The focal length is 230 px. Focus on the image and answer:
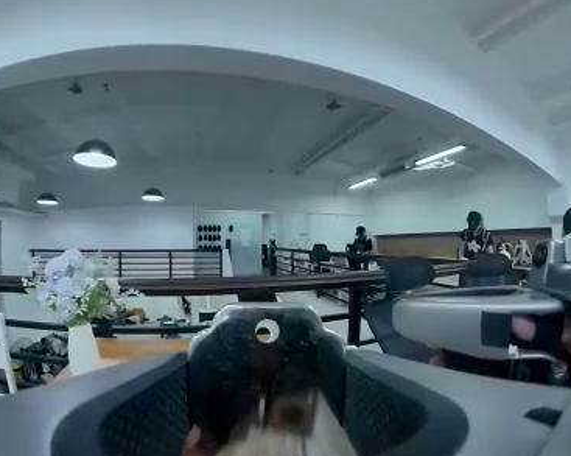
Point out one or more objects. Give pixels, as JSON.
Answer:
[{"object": "clip", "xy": [262, 368]}]

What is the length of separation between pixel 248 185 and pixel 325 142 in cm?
252.7

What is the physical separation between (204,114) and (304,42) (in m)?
3.241

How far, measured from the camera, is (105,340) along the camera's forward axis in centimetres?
72.5

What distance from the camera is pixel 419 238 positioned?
5.733 meters

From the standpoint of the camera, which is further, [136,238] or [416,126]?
[136,238]

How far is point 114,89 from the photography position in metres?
2.669

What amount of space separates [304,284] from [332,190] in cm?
656.3

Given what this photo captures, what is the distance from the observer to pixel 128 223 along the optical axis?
5395mm

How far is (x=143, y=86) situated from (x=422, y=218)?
21.737ft

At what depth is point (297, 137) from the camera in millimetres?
5127

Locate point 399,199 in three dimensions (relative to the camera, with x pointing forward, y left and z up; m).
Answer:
(6.417, -3.232, 0.810)

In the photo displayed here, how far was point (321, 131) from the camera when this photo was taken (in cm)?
486.1

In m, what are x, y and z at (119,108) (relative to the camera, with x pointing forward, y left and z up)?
(3.118, 2.699, 2.036)

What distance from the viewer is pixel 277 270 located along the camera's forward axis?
6938 millimetres

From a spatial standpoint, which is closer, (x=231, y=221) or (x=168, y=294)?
(x=168, y=294)

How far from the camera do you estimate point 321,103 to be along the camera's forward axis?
152.01 inches

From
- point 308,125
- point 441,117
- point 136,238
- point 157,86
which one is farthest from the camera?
point 136,238
